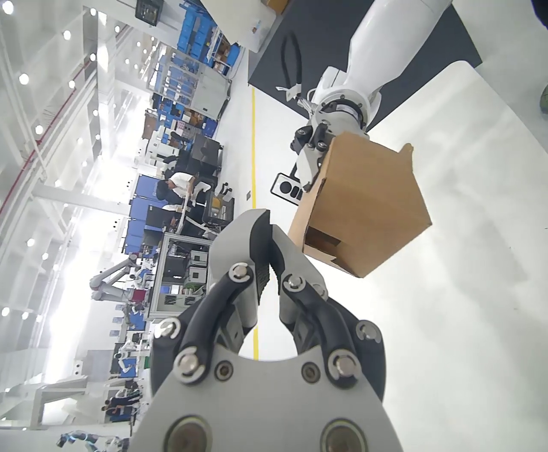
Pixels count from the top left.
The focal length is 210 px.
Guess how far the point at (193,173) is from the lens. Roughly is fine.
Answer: It's about 15 ft away.
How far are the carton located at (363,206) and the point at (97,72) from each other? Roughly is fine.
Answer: Close to 30 ft.
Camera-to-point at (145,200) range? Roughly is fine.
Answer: Somewhere near 19 ft.
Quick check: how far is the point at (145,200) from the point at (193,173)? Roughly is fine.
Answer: ~8 ft
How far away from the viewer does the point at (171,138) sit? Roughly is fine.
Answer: About 15 ft from the camera.
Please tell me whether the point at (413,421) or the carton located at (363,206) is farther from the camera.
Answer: That would be the point at (413,421).
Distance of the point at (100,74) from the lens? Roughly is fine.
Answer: Approximately 19 ft.
